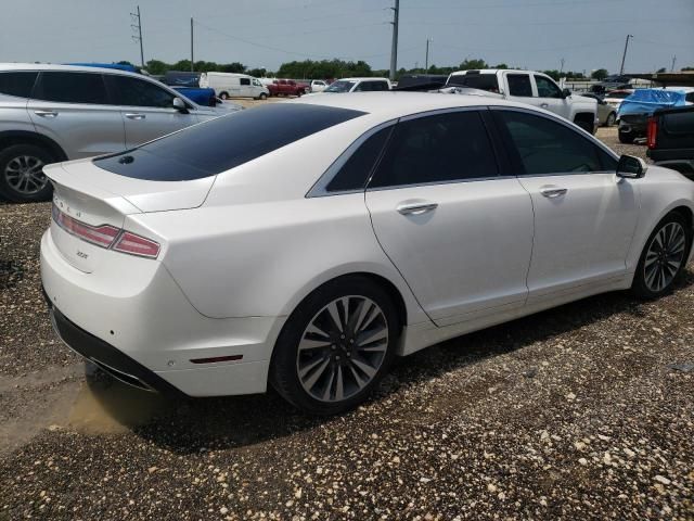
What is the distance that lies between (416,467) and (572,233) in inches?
75.3

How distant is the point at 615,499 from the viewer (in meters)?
2.42

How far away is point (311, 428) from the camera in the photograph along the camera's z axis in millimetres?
2861

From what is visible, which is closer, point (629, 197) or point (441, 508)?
point (441, 508)

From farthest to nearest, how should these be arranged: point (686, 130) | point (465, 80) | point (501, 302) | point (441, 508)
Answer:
point (465, 80)
point (686, 130)
point (501, 302)
point (441, 508)

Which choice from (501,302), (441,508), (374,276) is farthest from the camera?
(501,302)

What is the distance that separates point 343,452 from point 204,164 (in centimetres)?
150

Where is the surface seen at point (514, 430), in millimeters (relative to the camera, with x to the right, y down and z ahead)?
(826, 836, 2869)

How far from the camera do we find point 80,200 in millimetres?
2639

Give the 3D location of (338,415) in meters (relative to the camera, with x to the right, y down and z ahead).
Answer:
(-0.04, 0.79, 2.97)

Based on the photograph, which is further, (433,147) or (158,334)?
(433,147)

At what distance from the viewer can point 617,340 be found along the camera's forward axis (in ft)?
12.8

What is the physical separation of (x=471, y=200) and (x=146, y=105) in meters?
6.17

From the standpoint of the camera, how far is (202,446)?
2.71m

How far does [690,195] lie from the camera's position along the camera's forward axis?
4500 mm

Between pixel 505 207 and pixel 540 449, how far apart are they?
133 cm

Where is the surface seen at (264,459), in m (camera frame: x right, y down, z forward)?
(-0.37, 0.90, 2.62)

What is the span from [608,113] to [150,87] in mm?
20442

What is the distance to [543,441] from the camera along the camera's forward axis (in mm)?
2785

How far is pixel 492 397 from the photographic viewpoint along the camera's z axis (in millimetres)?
3156

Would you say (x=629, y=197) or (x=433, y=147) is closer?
(x=433, y=147)

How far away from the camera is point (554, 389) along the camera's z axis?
326 centimetres

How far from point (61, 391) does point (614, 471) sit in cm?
280
